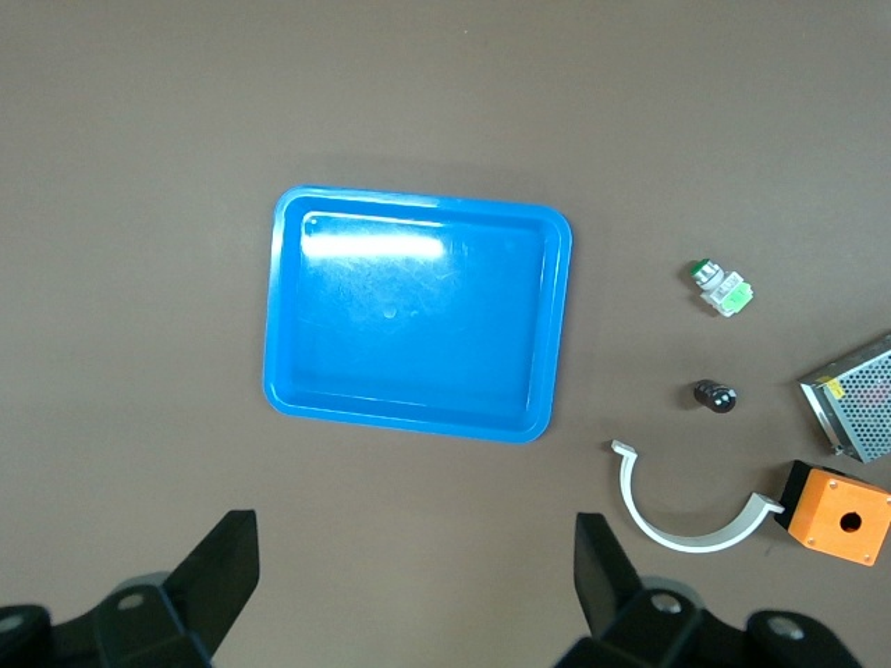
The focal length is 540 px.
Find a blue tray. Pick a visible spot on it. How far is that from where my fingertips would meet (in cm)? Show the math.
Where the fingertips would meet: at (416, 543), depth ≈ 16.4 cm
Blue tray: at (415, 319), depth ≈ 63.2 cm
Forward = object depth - fingertip depth = 63.2 - 16.4 = 46.8 cm
Right of the fingertips ≈ -3.0 cm
Down from the fingertips ≈ -8.6 cm
Distance = √(forward² + right² + down²) = √(46.8² + (-3.0)² + (-8.6)²) = 47.7 cm
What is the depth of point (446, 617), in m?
0.666
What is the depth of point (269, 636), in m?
0.689
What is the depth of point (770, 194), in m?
0.585
